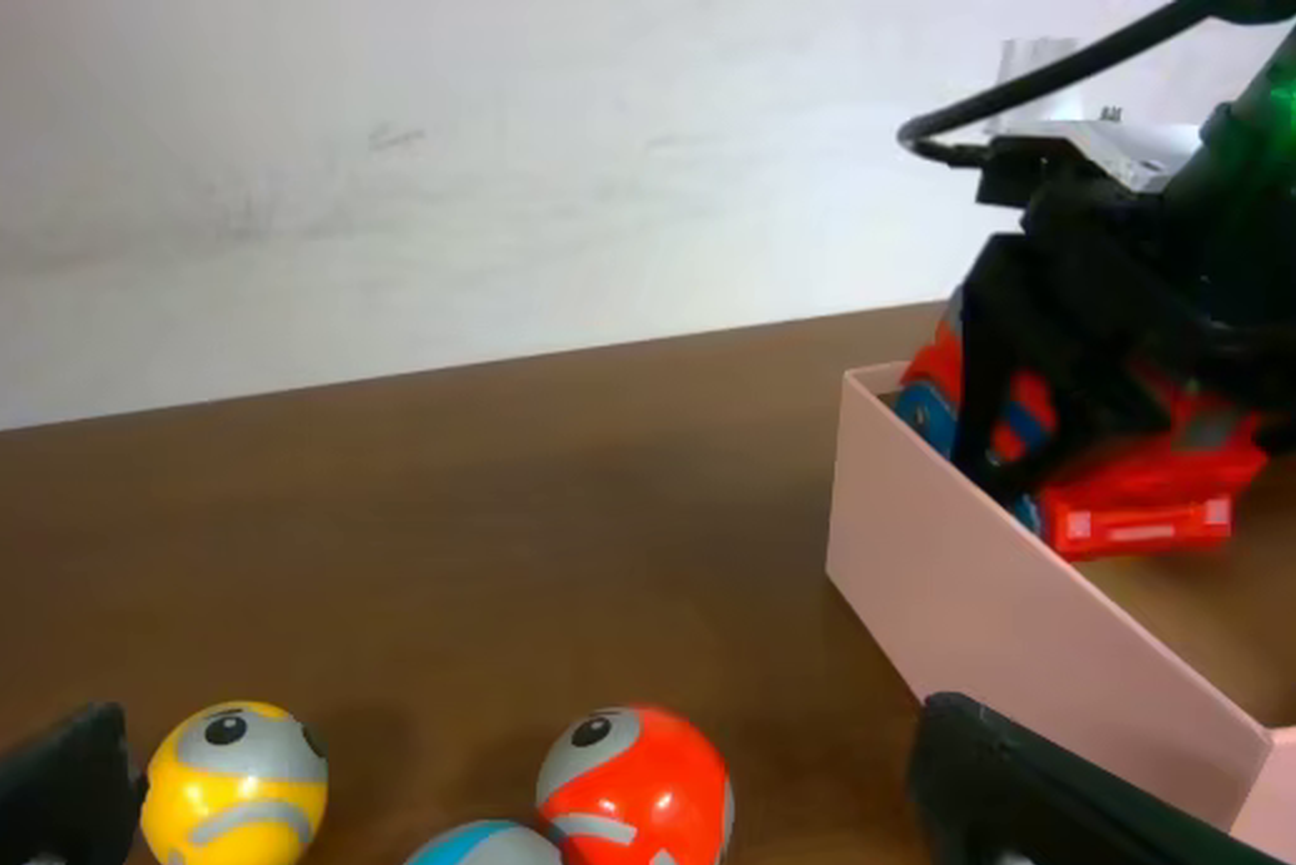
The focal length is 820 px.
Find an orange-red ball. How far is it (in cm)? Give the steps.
Position in the image: (632, 791)
Opposite edges: (537, 804), (733, 804)
Apparent span = 733 − 537 = 196 px
Real span ≈ 5.6 cm
Distance from the camera = focal length × real span / apparent span = 820 × 5.6 / 196 = 23.4 cm
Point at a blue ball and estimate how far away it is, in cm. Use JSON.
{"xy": [487, 863], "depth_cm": 20.4}
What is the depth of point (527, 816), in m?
0.28
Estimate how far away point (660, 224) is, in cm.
59.4
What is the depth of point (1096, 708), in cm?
20.7
